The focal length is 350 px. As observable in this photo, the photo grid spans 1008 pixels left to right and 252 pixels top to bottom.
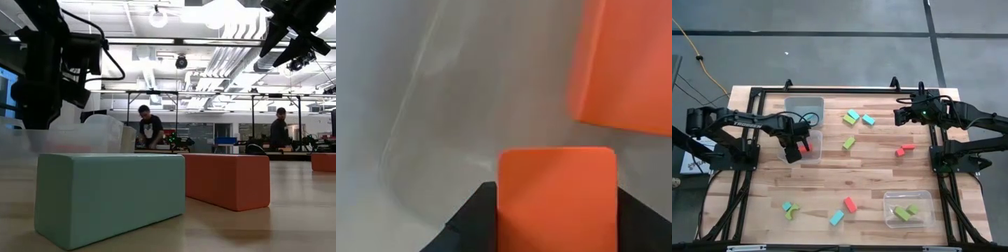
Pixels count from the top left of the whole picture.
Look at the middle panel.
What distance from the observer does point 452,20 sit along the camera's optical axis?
4.72 inches

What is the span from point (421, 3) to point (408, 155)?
2.16 inches

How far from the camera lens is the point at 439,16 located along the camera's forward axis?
12.0cm

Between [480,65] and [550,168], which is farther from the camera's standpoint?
[480,65]

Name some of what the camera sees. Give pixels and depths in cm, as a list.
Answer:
- red-orange cube (557, 209): 8.3 cm

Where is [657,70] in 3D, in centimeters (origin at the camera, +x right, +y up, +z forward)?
(3.8, 1.4, 8.3)

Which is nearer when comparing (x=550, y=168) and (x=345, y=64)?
(x=550, y=168)

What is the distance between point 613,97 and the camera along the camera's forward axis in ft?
0.281

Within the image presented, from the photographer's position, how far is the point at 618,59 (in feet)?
0.274

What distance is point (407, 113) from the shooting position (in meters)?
0.130

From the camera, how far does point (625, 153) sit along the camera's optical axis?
129 millimetres

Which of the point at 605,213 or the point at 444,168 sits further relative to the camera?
the point at 444,168

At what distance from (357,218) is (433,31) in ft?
0.269

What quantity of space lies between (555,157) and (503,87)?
0.048 meters

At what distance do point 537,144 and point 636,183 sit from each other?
42 millimetres

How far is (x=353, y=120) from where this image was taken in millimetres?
133

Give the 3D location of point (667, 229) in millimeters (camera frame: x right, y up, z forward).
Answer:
(36, -23, 73)

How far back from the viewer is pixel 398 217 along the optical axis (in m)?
0.143
